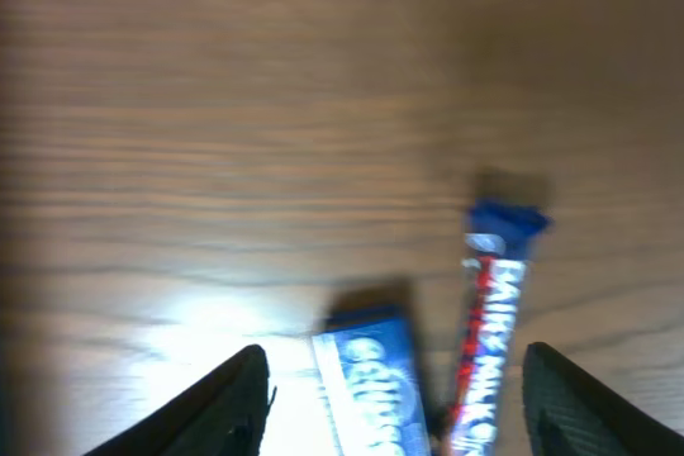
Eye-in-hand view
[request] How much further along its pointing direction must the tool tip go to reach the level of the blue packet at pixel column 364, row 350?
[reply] 6.6 cm
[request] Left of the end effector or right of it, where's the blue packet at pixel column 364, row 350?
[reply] left
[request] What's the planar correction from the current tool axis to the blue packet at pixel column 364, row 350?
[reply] left: 1.1 cm; down: 5.0 cm
